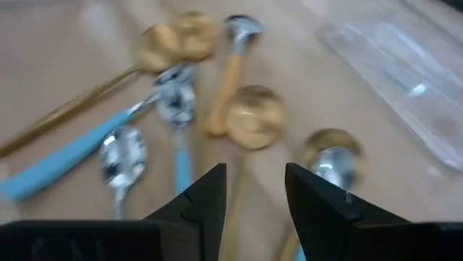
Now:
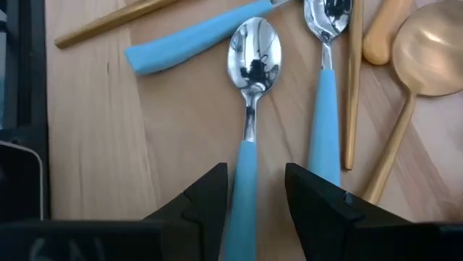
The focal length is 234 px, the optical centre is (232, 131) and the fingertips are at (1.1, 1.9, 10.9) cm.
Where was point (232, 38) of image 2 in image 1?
[100, 146]
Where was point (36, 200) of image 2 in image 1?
out of view
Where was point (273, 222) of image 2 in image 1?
out of view
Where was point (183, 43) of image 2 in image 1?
[53, 163]
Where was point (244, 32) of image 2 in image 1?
[109, 141]
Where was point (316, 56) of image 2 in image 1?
[173, 141]
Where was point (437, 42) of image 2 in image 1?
[249, 115]
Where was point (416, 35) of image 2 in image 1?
[236, 113]
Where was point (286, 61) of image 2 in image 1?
[152, 151]
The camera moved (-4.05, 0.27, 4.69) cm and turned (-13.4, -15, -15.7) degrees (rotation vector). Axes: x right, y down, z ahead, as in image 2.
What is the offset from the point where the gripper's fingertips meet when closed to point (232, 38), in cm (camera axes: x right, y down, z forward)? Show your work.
Same point in image 1: (100, 146)
Lens distortion: small
With the camera's turn undone = (100, 146) rotated by (13.4, 15, 15.7) degrees = (177, 67)
Shift in x = 177 - 232 = -55 px
Pixels from centre = 177 - 232 = -55 px
Depth = (focal length * move right - pixels from centre * move ahead) / shift = (234 * (-4.05) - (-55) * 4.69) / (-55) = (-947.7 - (-257.95)) / (-55) = -689.75 / (-55) = 12.5 cm
Right of the camera = (x - centre x) * depth / focal length = (232 - 232) * 12.5 / 234 = 0.0 cm
Down from the camera = (y - centre y) * depth / focal length = (38 - 131) * 12.5 / 234 = -5.0 cm
Offset = (right, down, depth) - fingertips = (0.0, -5.0, 12.5) - (1.1, 1.9, 10.9) = (-1.1, -6.9, 1.6) cm
Would the fingertips close on that exact spot? no
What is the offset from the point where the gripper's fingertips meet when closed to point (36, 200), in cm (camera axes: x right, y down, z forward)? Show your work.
Same point in image 1: out of view, so can't triangulate
Depth by eye ≈ 9.4 cm
Right of the camera = (x - centre x) * depth / focal length = (36 - 232) * 9.4 / 234 = -7.9 cm
Down from the camera = (y - centre y) * depth / focal length = (200 - 131) * 9.4 / 234 = 2.8 cm
Offset = (right, down, depth) - fingertips = (-7.9, 2.8, 9.4) - (1.1, 1.9, 10.9) = (-9.0, 0.9, -1.5) cm
Would the fingertips close on that exact spot? no
